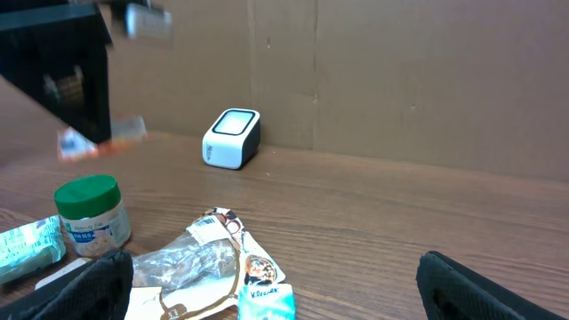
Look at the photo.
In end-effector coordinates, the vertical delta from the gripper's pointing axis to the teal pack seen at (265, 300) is 16 cm down.
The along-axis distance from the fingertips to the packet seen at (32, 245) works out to 19 cm.
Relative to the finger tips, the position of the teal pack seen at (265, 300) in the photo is lower.
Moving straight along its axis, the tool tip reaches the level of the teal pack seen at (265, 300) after 12 cm.
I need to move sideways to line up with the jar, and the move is 22 cm left.
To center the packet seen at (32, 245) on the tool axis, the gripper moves 30 cm left and 16 cm down.
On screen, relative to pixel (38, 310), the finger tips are higher.
